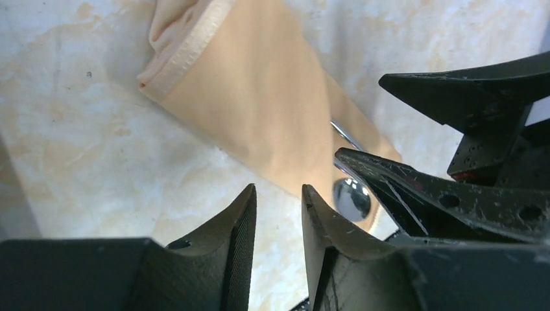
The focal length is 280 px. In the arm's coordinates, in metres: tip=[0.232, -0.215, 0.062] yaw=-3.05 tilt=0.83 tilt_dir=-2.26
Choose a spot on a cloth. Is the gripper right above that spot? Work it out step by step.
Cloth: pixel (233, 74)
Where the gripper would land: (234, 166)
Gap right in the image ≈ -0.015 m
Gap up in the image ≈ 0.060 m
Image right, in the arm's axes = (cos(yaw), sin(yaw)) = (cos(-3.05), sin(-3.05)) = (-0.996, -0.091)
Image up, in the arm's axes = (-sin(yaw), cos(yaw)) = (0.091, -0.996)
Move = gap right * image right + gap up * image up = -0.015 * (-0.996, -0.091) + 0.060 * (0.091, -0.996) = (0.020, -0.058) m
Target = tip + move = (0.232, -0.215) + (0.020, -0.058) = (0.252, -0.273) m
Distance to move = sqrt(0.020^2 + (-0.058)^2) = 0.061 m
Lined up (within 0.02 m)? 0.061 >= 0.02, so no
